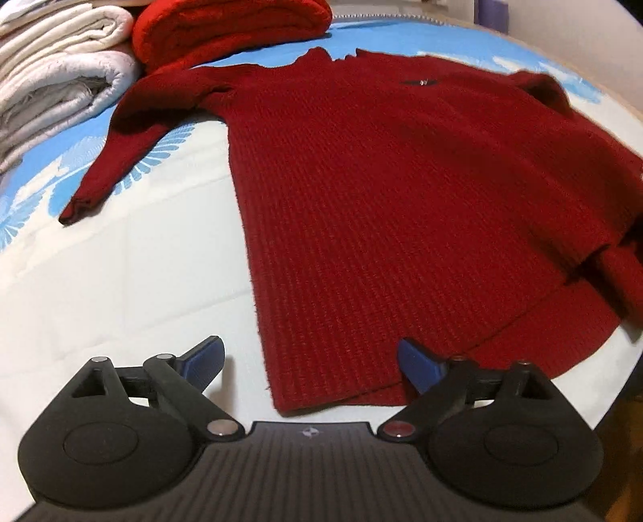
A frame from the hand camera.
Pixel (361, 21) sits 0.915 metres from the camera.
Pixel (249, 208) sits 0.207 metres from the camera.
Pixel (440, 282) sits 0.155 metres from the camera.
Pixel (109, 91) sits 0.535 metres from the camera.
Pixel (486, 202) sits 0.185 metres from the camera.
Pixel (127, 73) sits 0.550 metres from the camera.
